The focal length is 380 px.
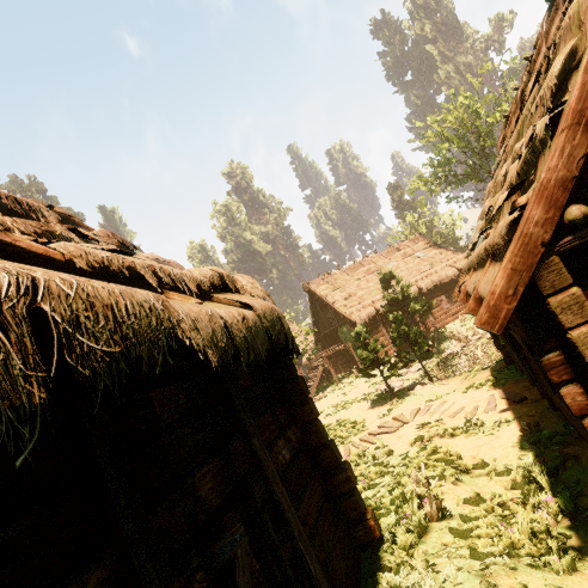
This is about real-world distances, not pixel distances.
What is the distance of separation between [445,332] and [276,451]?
2508 cm

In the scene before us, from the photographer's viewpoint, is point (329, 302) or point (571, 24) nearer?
point (571, 24)

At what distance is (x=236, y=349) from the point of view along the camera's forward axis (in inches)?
201

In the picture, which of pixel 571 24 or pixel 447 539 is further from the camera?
pixel 447 539

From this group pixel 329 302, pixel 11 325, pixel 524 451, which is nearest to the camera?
pixel 11 325

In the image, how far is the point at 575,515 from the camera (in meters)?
5.52

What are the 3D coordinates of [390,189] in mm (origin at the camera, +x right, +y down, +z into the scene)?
(17647, -19060, 68907)

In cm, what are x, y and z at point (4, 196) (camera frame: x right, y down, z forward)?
(-293, -99, 392)

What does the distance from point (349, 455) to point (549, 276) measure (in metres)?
9.31

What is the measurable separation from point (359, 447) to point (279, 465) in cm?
889

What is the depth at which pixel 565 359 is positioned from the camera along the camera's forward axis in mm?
3984

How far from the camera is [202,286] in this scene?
14.2 feet

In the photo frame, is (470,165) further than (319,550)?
Yes

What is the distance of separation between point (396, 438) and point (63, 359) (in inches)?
440

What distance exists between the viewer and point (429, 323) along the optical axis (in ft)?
93.1

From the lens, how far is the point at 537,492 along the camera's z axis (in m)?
6.17

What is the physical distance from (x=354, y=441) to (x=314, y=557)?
9.97 m

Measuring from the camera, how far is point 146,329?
2.19 m

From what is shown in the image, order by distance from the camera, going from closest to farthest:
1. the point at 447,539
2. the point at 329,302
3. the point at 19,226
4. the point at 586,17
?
the point at 19,226
the point at 586,17
the point at 447,539
the point at 329,302

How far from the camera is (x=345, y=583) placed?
4.68 metres

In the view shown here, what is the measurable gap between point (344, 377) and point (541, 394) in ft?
60.3

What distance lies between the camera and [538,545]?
481 centimetres

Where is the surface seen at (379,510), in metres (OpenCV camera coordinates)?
(1.60, 4.01, 7.11)
